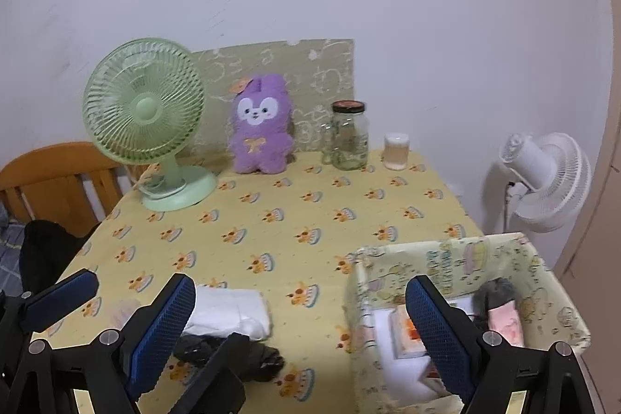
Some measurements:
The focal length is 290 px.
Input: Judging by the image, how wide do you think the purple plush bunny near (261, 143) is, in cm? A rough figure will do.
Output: Maybe 12 cm.
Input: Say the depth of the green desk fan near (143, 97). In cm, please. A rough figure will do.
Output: 36 cm, roughly.
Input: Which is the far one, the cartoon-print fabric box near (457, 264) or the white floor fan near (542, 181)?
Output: Farther: the white floor fan
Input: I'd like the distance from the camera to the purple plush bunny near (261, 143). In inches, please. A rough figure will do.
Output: The depth is 23 in.
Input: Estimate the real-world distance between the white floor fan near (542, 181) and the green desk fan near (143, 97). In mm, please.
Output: Around 880 mm, point to point.
